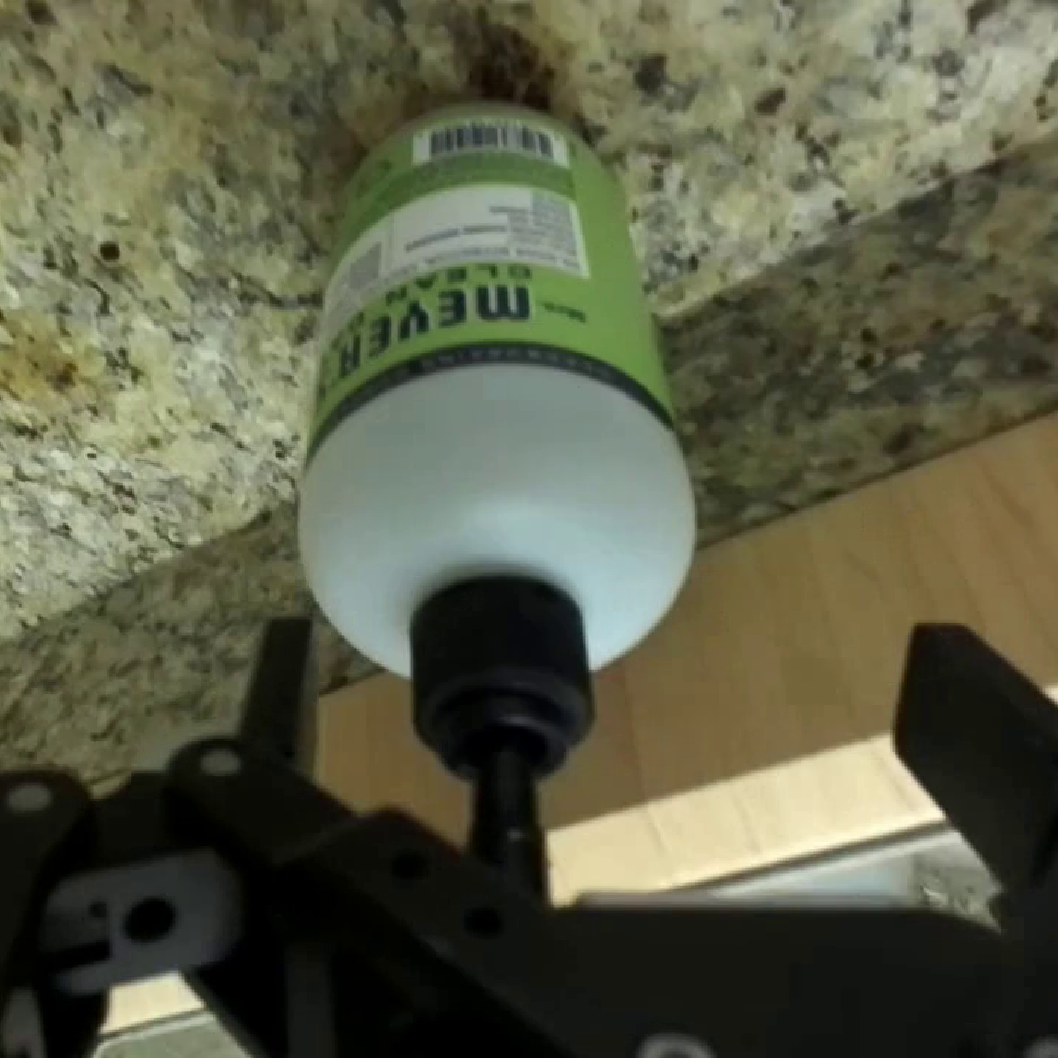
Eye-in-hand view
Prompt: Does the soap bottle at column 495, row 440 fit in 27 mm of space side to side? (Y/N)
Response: N

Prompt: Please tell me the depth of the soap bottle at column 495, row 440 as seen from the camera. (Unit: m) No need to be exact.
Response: Maybe 0.16 m.

